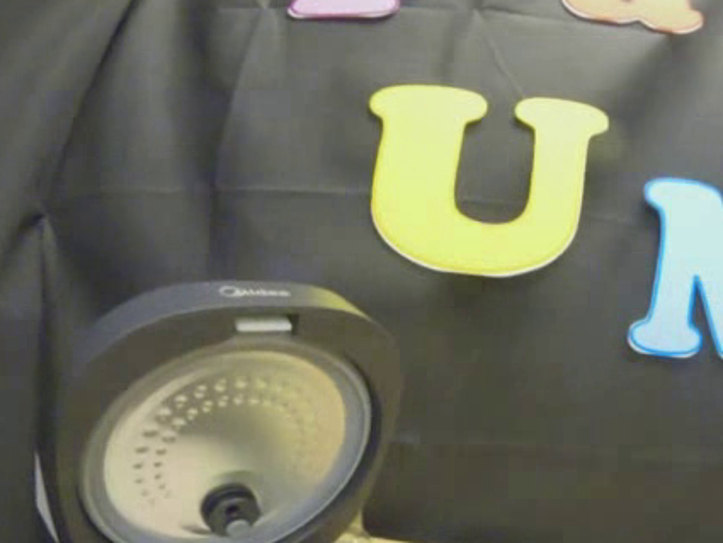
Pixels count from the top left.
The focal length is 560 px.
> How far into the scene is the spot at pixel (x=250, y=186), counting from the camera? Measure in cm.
about 86.6 cm
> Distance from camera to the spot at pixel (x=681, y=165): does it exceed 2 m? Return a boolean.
false
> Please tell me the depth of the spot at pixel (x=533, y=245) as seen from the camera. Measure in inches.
about 30.7 in
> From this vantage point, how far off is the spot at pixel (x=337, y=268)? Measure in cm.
about 83.2 cm
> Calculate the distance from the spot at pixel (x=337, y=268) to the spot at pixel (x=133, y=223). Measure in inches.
about 14.8 in
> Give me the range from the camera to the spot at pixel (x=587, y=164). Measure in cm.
about 77.8 cm
